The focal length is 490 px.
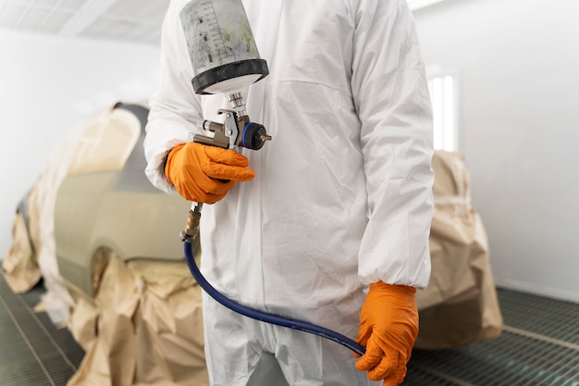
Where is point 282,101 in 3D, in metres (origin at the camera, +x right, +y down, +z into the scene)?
(-0.01, -0.15, 0.81)

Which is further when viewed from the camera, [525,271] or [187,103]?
[525,271]

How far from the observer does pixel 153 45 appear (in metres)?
1.92

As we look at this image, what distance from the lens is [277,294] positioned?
828 millimetres

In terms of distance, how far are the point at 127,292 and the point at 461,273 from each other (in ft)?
3.96

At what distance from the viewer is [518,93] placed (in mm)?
2508

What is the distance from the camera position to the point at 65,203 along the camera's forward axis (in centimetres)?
198

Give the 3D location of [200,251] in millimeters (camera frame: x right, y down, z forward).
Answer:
(-270, 177, 1479)

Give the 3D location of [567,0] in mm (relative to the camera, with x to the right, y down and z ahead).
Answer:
(1285, -889, 2256)

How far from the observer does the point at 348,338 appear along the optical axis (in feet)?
2.73

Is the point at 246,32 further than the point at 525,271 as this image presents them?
No

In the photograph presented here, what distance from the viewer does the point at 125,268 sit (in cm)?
166

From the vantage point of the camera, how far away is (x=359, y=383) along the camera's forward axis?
0.88 m

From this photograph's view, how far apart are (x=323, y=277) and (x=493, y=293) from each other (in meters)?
1.31

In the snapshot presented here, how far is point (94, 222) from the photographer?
1.75m

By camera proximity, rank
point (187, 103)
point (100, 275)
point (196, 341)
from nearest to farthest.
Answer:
point (187, 103)
point (196, 341)
point (100, 275)

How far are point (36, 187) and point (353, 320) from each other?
177cm

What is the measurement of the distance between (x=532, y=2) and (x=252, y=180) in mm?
2195

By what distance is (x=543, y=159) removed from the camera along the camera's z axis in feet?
8.01

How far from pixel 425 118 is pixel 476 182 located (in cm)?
211

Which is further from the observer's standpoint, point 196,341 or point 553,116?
point 553,116

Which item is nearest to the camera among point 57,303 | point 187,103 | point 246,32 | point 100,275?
point 246,32

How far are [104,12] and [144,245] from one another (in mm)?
793
